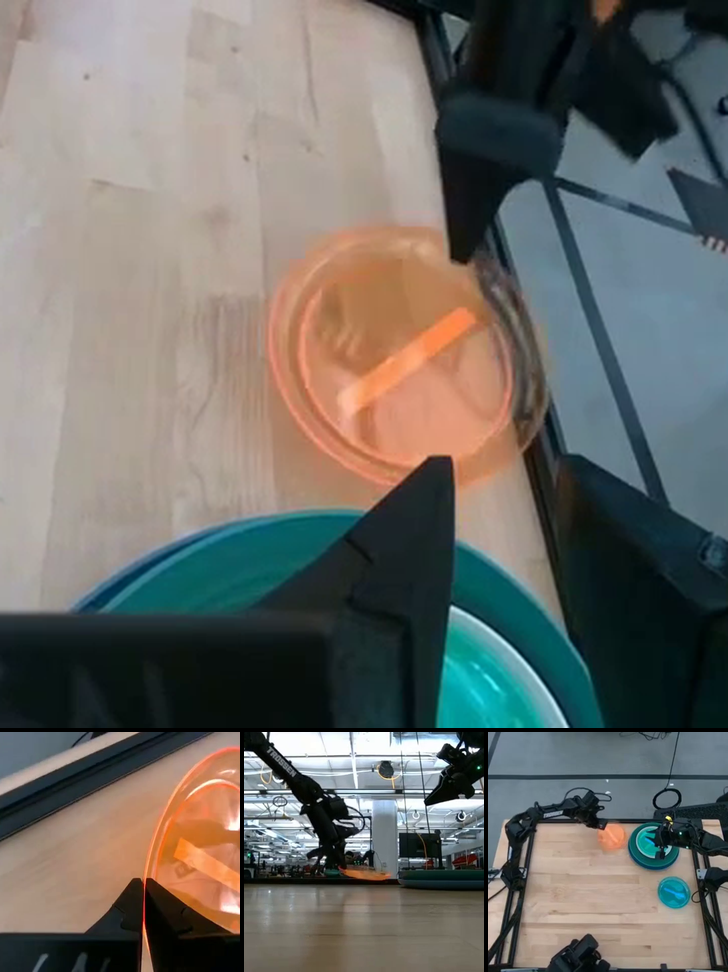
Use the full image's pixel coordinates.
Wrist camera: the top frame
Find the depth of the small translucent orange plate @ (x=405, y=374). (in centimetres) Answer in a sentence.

The camera is separated from the small translucent orange plate @ (x=405, y=374) by 39.4 centimeters.

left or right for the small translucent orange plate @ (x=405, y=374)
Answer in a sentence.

To line up with the small translucent orange plate @ (x=405, y=374), the gripper must shift left.

